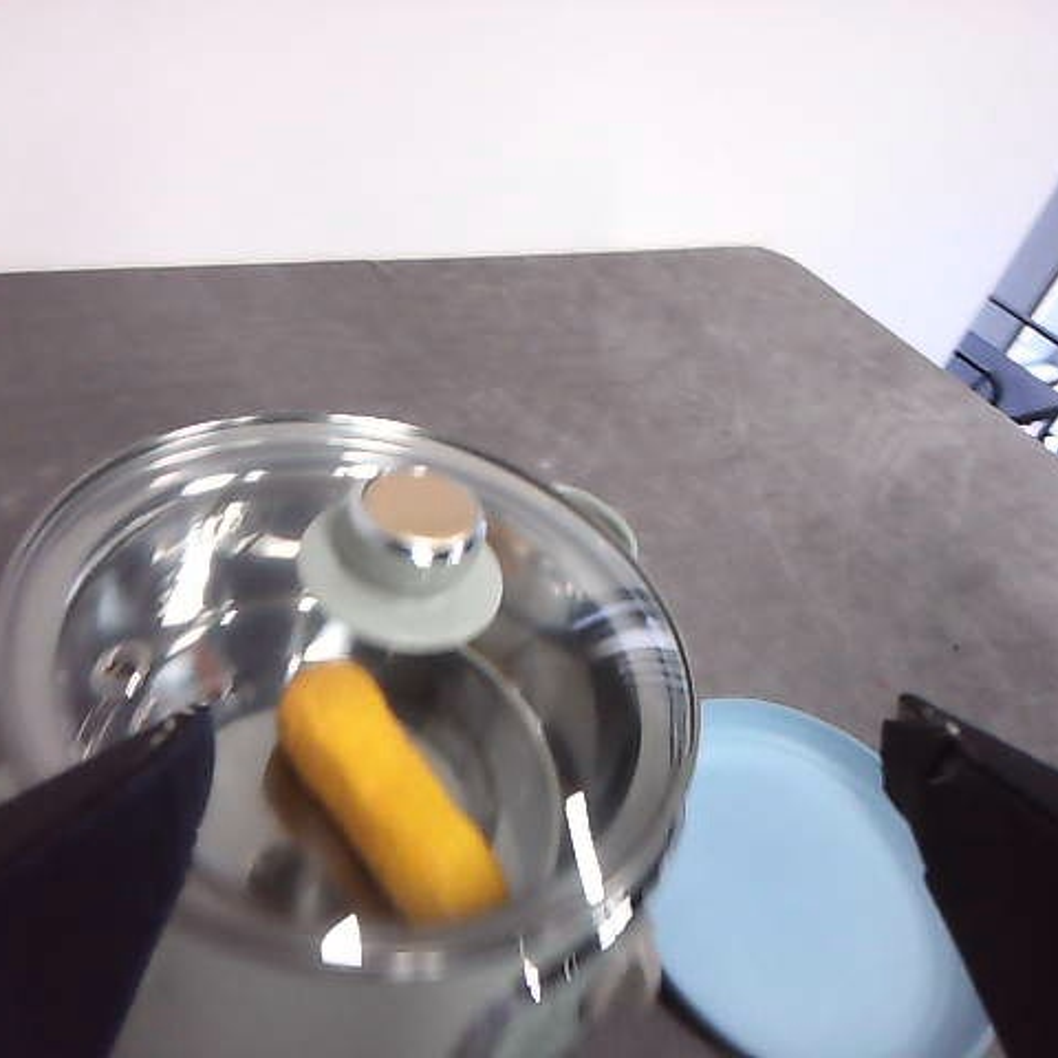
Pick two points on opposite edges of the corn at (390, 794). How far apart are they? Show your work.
Actual size ~ 4.0 cm
Opposite edges: (341, 828), (428, 768)
Size in pixels = sqrt((428 - 341)**2 + (828 - 768)**2) = 106 px
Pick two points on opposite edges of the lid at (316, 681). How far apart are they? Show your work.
Actual size ~ 24.1 cm
Opposite edges: (15, 559), (670, 825)
Size in pixels = sqrt((670 - 15)**2 + (825 - 559)**2) = 707 px
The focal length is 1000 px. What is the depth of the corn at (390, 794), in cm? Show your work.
Depth = focal length * actual size / size in pixels = 1000 * 4.0 / 106 = 37.7 cm
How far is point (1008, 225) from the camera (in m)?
1.496
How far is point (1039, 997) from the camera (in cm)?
7.7
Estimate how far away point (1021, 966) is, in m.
0.081
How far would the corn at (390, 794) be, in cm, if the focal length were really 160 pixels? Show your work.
Depth = focal length * actual size / size in pixels = 160 * 4.0 / 106 = 6.0 cm
